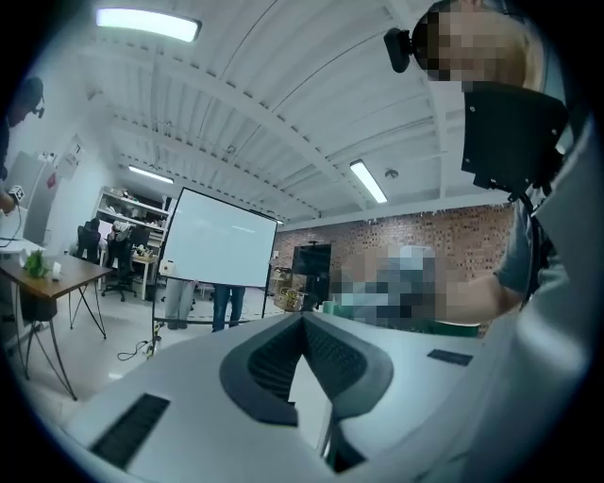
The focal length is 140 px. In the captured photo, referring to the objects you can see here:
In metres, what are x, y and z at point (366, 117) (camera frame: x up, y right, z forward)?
(1.890, 0.996, 1.805)

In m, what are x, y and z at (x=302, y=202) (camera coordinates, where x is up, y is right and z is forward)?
(1.190, -0.082, 5.165)

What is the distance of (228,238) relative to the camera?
1910mm

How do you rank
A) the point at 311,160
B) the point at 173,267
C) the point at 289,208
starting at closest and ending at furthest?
the point at 173,267, the point at 311,160, the point at 289,208

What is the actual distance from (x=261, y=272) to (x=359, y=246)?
3.143 m

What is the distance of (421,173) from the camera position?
2.712 m

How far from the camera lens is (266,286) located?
224.5 cm

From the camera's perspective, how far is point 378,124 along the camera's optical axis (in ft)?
6.196

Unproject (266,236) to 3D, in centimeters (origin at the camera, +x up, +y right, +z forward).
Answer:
(-2.9, -64.0, 234.8)

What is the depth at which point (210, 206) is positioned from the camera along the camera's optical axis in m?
1.736

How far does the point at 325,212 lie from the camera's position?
556.7cm

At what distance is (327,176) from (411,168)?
2.093 metres

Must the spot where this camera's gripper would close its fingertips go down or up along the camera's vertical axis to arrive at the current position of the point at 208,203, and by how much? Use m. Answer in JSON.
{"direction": "up", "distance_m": 0.481}

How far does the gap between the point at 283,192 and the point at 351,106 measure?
3295 mm

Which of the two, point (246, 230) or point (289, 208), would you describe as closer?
point (246, 230)

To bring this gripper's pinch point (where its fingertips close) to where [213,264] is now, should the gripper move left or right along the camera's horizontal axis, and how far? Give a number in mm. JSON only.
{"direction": "left", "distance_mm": 1238}

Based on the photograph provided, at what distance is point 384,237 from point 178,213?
455.8cm

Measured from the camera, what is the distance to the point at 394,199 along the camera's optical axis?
389.0cm

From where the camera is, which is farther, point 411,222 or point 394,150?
point 411,222

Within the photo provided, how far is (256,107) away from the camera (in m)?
1.732

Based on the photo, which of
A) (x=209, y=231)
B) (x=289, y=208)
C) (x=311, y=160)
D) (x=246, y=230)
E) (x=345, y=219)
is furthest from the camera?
(x=289, y=208)

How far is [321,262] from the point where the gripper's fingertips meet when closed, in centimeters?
395.4

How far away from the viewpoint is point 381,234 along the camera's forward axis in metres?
3.889

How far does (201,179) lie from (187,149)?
1826 millimetres

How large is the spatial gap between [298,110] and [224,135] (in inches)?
65.59

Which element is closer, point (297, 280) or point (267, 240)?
point (267, 240)

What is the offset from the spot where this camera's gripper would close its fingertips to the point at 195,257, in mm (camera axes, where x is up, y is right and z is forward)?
(-236, -1401, 1446)
